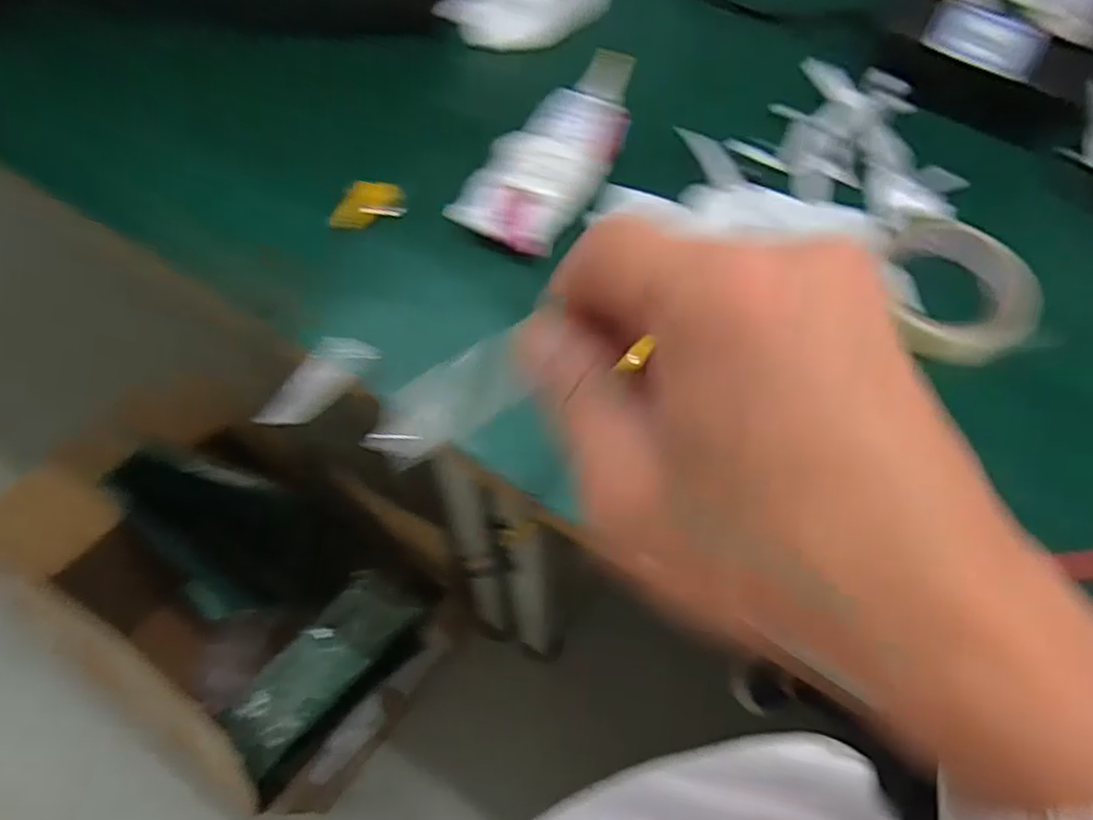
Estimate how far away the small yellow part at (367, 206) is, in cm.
44.6
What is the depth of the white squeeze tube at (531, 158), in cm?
45.0
